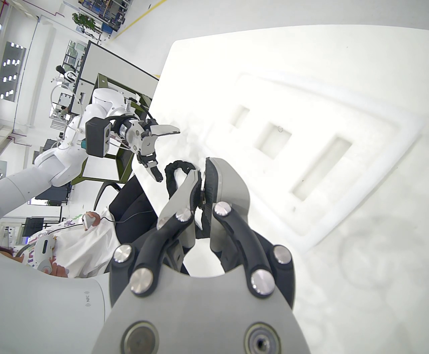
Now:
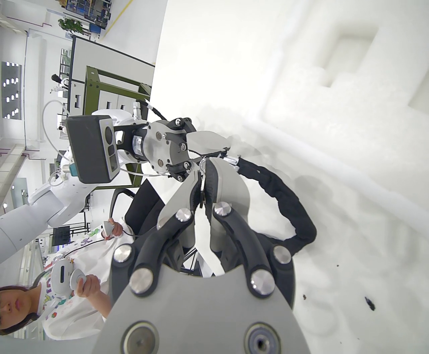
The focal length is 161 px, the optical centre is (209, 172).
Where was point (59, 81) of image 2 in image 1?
[62, 73]
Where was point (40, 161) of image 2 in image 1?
[25, 147]
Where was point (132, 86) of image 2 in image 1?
[134, 96]
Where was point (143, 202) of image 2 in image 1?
[128, 195]
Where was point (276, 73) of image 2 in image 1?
[215, 123]
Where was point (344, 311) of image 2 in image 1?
hidden
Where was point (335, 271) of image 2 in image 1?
hidden
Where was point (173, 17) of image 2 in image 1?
[174, 62]
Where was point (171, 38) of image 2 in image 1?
[170, 76]
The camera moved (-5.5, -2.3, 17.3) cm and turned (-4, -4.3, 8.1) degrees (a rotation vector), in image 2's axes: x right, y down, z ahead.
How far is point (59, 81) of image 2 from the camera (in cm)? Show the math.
In image 1: (62, 73)
Lens distortion: too large to triangulate
Depth ≈ 378.2 cm
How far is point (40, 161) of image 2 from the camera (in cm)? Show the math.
In image 1: (25, 147)
Lens distortion: too large to triangulate
Depth ≈ 476.9 cm
